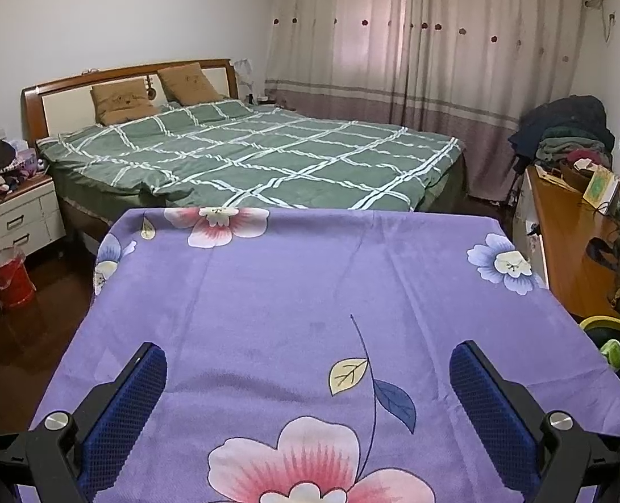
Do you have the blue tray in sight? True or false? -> false
Find a nightstand and give the pixel. If it isn't there, say N/A. -> (14, 217)
The purple flowered tablecloth at (283, 286) is how far from pixel (136, 376), in meters? Roughly is fine. If it isn't there, say N/A. -> 0.3 meters
Locate the red bucket and estimate the distance from the camera (meters). If it isn't there, say N/A. -> (9, 277), 1.2 meters
